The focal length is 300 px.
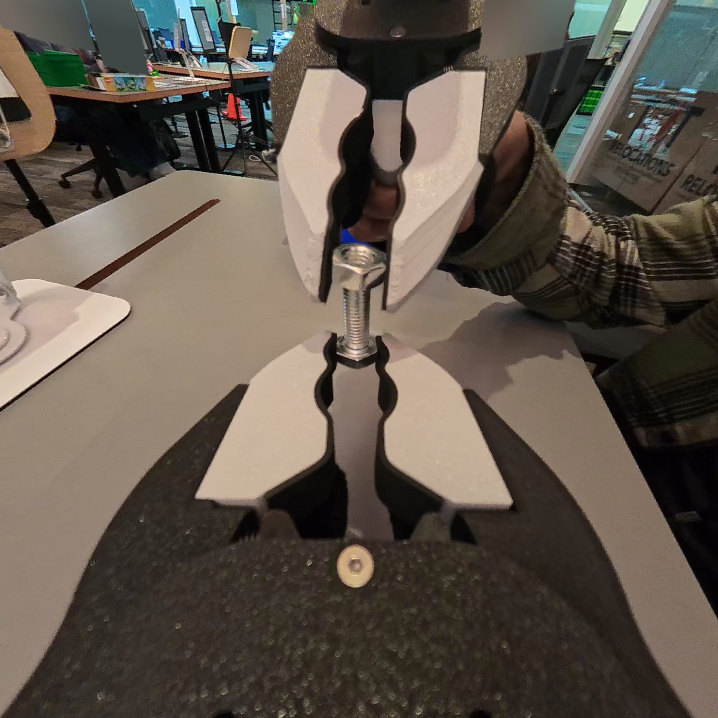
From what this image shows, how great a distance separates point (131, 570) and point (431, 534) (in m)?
0.053

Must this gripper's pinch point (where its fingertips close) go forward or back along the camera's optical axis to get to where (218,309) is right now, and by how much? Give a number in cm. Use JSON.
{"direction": "forward", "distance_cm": 20.7}

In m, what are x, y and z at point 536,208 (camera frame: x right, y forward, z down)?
(0.124, 0.212, -0.106)

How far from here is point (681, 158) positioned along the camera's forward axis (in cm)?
238.3

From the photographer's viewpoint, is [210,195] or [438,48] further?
[210,195]

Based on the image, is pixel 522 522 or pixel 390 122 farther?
pixel 390 122

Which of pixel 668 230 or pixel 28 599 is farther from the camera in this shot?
pixel 668 230

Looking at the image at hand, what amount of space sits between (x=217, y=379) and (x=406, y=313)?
22.3cm

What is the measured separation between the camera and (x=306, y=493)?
0.069m

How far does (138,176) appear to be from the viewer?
8.290 feet

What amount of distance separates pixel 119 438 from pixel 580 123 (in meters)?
5.982

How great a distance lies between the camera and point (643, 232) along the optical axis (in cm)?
27.5

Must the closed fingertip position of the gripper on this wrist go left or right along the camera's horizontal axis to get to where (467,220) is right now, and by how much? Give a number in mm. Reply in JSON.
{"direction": "right", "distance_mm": 57}

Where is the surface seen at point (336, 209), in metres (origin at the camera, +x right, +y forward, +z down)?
(-0.008, 0.105, -0.052)

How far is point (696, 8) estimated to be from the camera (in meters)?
2.490

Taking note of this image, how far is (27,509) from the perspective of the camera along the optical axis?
0.194 metres

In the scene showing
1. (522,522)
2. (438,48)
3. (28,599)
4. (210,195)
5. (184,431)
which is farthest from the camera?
(210,195)

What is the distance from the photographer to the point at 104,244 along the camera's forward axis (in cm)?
43.8

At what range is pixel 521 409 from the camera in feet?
0.914

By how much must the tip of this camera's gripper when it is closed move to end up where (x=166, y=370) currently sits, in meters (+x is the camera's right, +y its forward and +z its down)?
(-0.179, 0.139, 0.020)

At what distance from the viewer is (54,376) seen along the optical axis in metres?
0.269

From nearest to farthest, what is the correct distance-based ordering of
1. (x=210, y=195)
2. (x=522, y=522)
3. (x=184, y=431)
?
(x=522, y=522), (x=184, y=431), (x=210, y=195)

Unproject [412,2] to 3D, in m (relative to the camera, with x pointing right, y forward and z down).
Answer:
(0.020, 0.115, -0.136)

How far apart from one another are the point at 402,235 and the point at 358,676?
0.317 feet

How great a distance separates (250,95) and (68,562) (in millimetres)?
4421

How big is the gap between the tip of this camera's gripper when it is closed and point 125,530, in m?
0.106

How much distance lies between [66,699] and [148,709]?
0.42 inches
